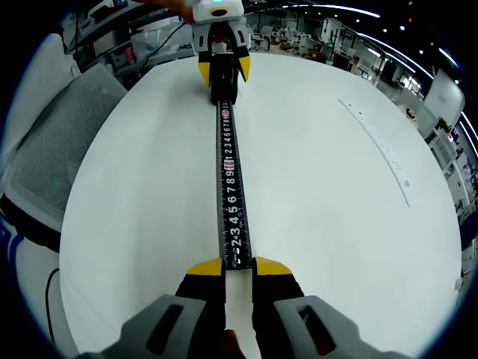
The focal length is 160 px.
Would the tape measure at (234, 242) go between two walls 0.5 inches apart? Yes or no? no
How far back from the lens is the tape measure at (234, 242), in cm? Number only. 12
